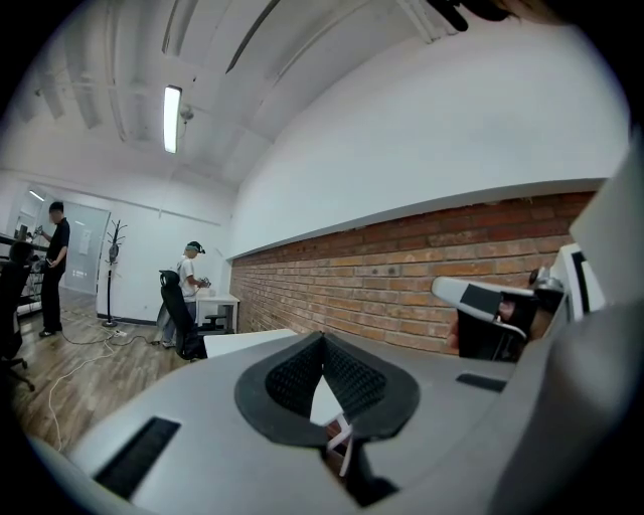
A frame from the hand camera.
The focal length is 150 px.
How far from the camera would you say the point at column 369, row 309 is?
69 centimeters

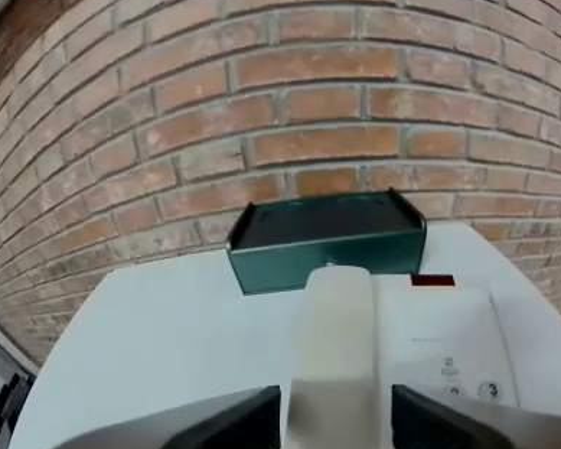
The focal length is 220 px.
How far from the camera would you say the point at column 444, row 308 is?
13 centimeters

